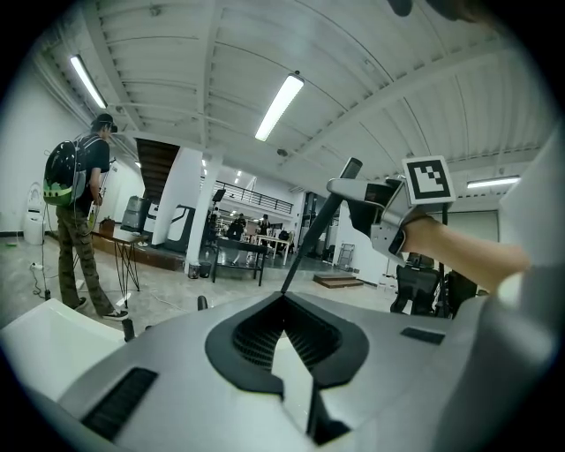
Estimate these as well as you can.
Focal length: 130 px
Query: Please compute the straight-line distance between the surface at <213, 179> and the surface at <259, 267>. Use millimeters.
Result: 2174 mm
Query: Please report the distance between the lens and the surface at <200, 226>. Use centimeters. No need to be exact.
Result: 240 cm
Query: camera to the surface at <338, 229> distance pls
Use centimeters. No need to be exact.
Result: 544 cm
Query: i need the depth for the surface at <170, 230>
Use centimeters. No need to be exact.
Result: 251 cm
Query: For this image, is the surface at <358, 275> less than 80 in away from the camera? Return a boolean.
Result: false
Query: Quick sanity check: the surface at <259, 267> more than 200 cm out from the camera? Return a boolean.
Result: true
